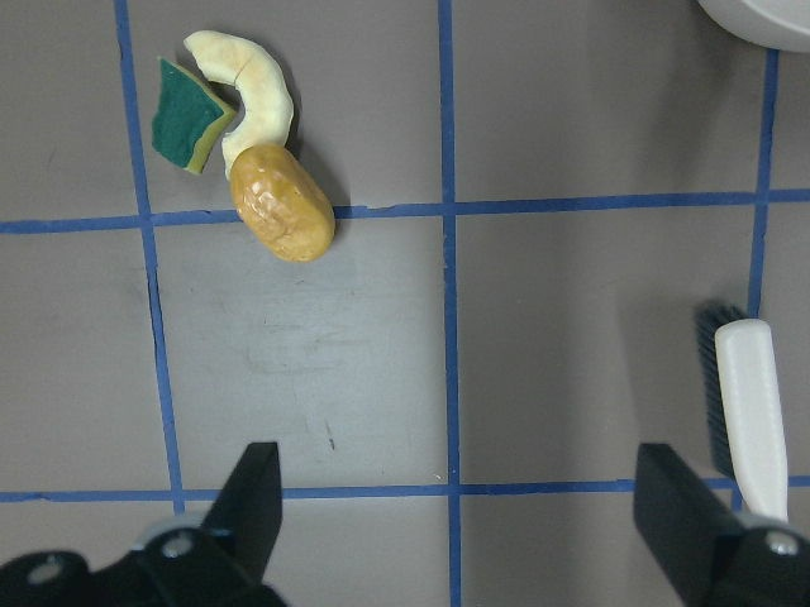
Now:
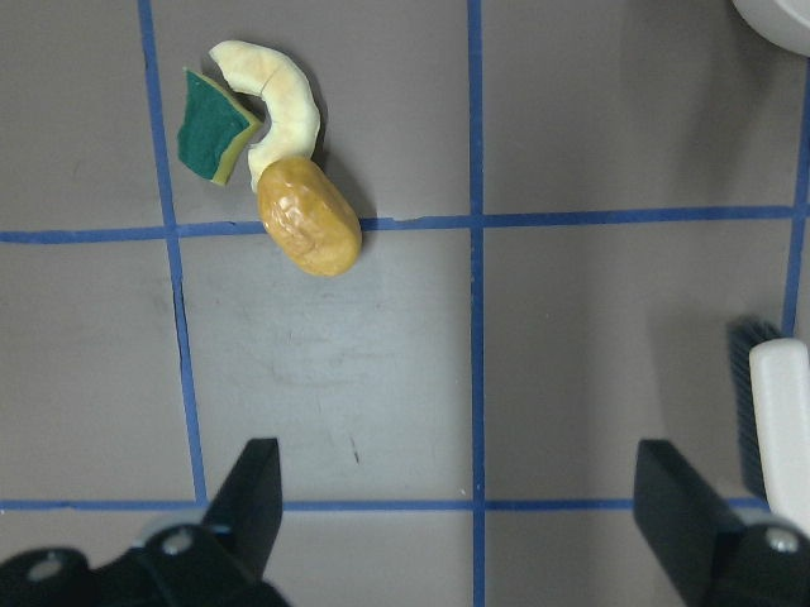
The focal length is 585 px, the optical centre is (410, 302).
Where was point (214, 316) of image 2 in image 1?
[189, 305]
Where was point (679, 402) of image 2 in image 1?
[649, 385]
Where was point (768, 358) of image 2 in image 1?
[733, 337]
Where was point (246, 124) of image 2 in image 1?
[220, 113]
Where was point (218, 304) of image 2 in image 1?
[193, 292]
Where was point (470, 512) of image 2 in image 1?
[445, 497]
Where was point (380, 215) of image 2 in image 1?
[353, 203]
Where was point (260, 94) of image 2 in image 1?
[233, 83]
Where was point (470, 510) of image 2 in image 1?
[445, 495]
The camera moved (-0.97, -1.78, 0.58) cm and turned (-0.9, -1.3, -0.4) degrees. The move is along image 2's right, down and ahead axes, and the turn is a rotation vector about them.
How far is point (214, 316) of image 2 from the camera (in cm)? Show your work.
In image 1: (189, 305)
Lens distortion: small
Corrected for the turn = (189, 305) rotated by (0.9, 1.3, 0.4) degrees = (204, 294)
Parallax in y = 294 - 316 = -22 px
Pixels from centre = 294 - 302 = -8 px
Depth = (focal length * move down - pixels from centre * move ahead) / parallax = (585 * (-1.78) - (-8) * 0.58) / (-22) = (-1041.3 - (-4.64)) / (-22) = -1036.66 / (-22) = 47.1 cm
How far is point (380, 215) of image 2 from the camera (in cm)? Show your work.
In image 1: (353, 203)
Lens distortion: small
Corrected for the turn = (353, 203) rotated by (0.9, 1.3, 0.4) degrees = (367, 193)
Parallax in y = 193 - 215 = -22 px
Pixels from centre = 193 - 302 = -109 px
Depth = (focal length * move down - pixels from centre * move ahead) / parallax = (585 * (-1.78) - (-109) * 0.58) / (-22) = (-1041.3 - (-63.22)) / (-22) = -978.08 / (-22) = 44.5 cm
